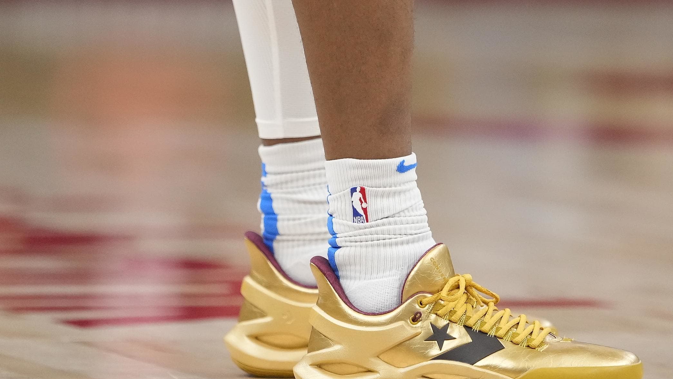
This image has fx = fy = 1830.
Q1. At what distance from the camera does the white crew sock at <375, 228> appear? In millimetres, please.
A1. Approximately 1674 mm.

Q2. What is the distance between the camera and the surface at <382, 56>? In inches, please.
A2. Its depth is about 64.3 in.

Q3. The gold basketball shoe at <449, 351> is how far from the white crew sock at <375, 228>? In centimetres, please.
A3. Approximately 13.2 cm.

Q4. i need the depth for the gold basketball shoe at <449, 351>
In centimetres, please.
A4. Somewhere near 165.3 cm.

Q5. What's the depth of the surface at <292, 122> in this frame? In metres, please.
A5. 1.855 m from the camera.

